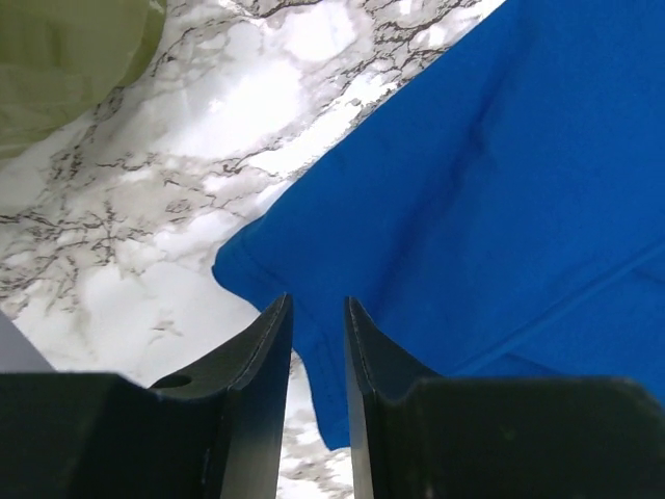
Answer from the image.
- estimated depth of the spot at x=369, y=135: 18.3 cm.
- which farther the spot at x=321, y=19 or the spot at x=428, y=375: The spot at x=321, y=19.
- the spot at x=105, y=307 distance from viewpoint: 23.7 cm.
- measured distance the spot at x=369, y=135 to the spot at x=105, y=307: 18.1 cm.
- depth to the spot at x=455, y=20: 16.9 cm.
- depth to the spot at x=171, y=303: 23.0 cm.
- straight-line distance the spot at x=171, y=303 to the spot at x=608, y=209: 22.5 cm.
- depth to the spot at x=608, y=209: 17.7 cm.
